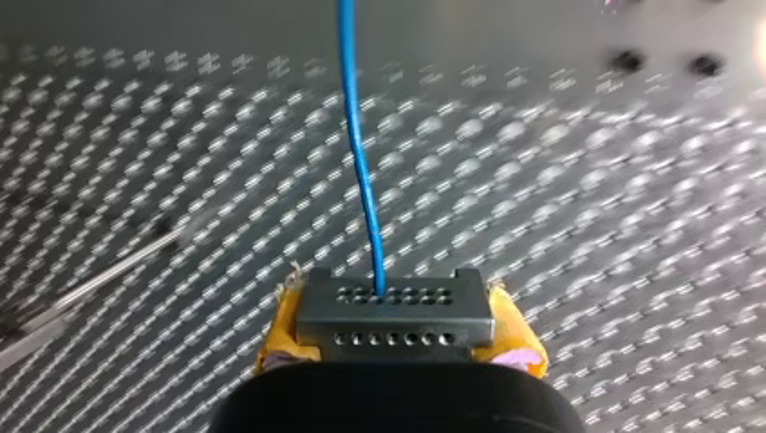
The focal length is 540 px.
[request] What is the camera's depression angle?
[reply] approx. 63 degrees
